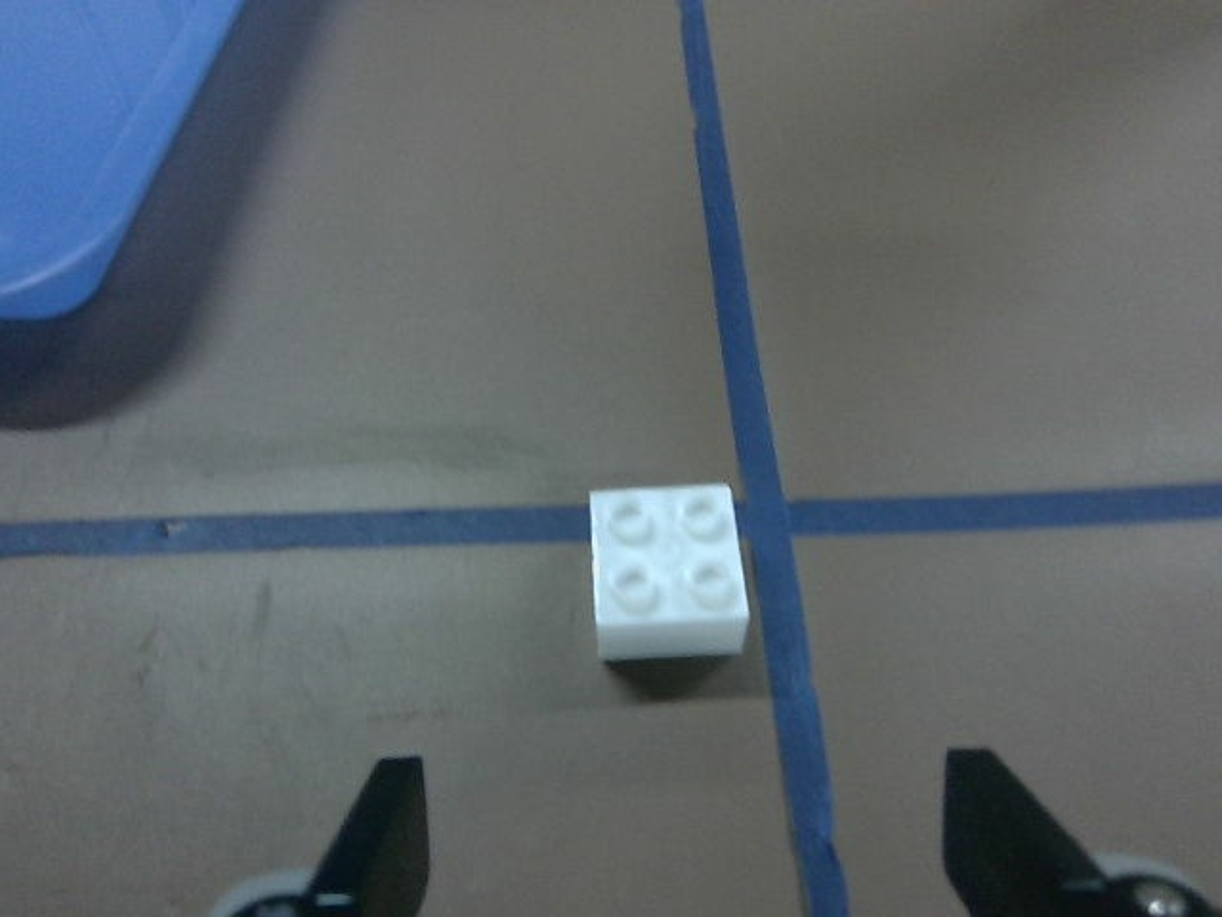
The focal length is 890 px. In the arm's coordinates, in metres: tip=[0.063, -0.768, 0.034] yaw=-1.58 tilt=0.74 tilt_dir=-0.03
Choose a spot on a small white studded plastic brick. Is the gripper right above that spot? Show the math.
Small white studded plastic brick: pixel (669, 562)
Spot straight below the gripper: (672, 813)
Error right in the image ~ 0.001 m
Error up in the image ~ 0.045 m
Image right, in the arm's axes = (cos(yaw), sin(yaw)) = (cos(-1.58), sin(-1.58)) = (-0.009, -1.000)
Image up, in the arm's axes = (-sin(yaw), cos(yaw)) = (1.000, -0.009)
Move = error right * image right + error up * image up = 0.001 * (-0.009, -1.000) + 0.045 * (1.000, -0.009) = (0.045, -0.001) m
Target = tip + move = (0.063, -0.768) + (0.045, -0.001) = (0.108, -0.769) m
Distance to move = sqrt(0.045**2 + (-0.001)**2) = 0.045 m
Lined up (within 0.02 m)? 0.045 >= 0.02, so no
